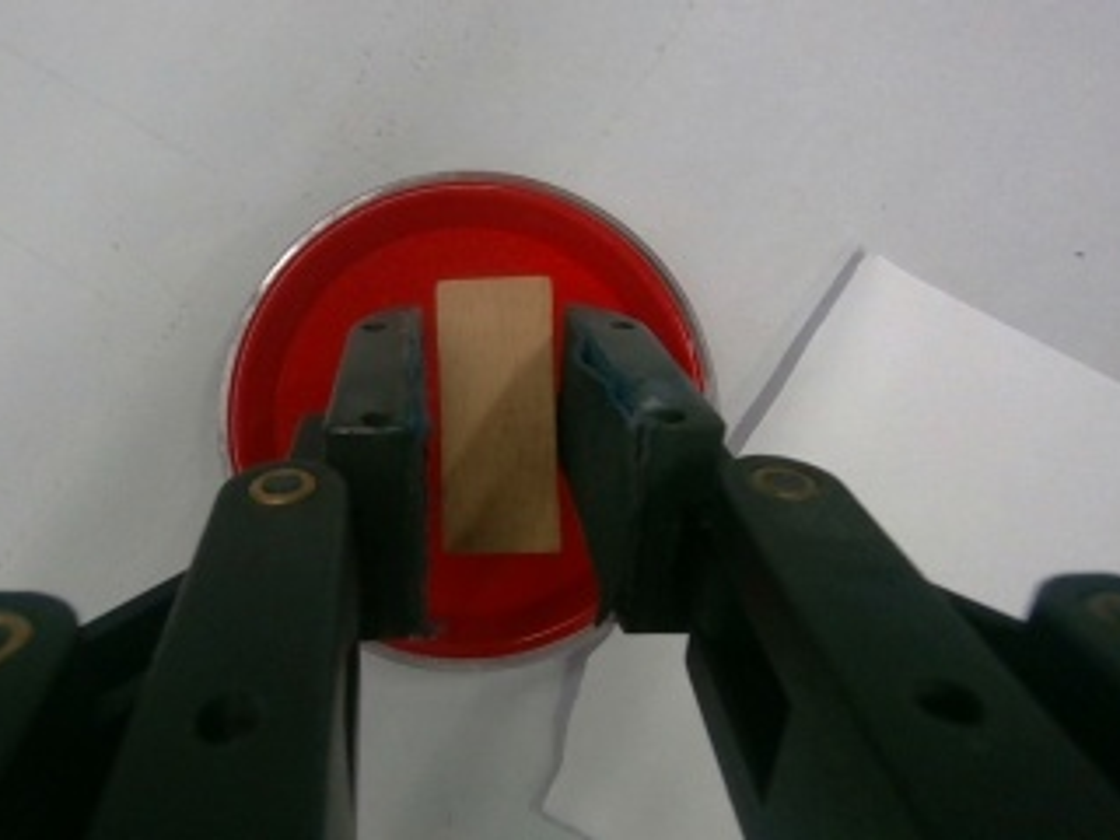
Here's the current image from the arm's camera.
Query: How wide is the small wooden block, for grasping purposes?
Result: 0.5 inches
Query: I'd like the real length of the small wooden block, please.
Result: 1.2 inches
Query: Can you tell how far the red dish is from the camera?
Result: 4.8 inches
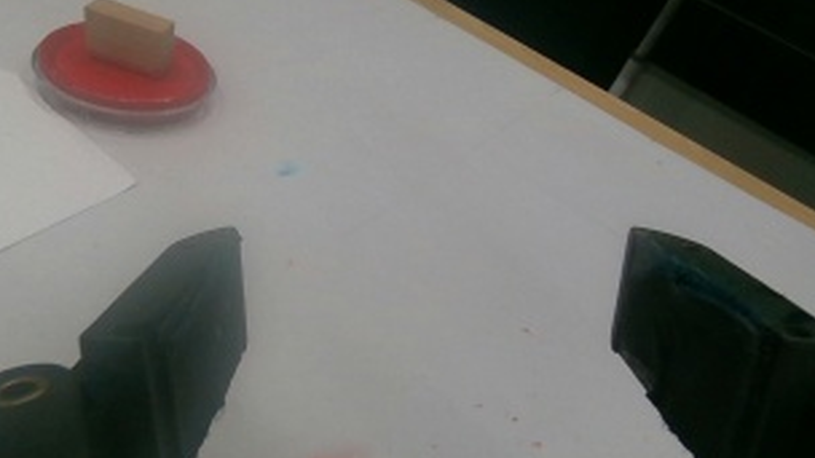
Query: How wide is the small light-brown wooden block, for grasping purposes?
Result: 1.0 inches
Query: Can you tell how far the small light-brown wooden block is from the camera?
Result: 9.9 inches
